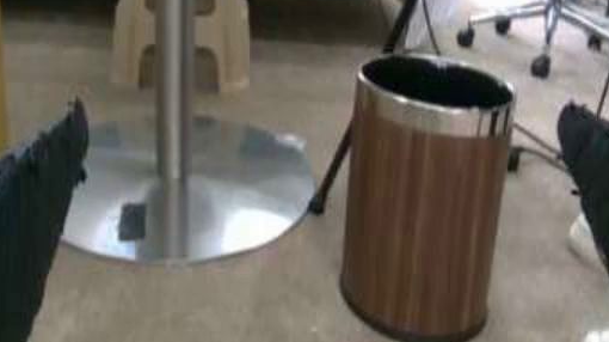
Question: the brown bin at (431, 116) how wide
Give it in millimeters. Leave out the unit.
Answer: 194

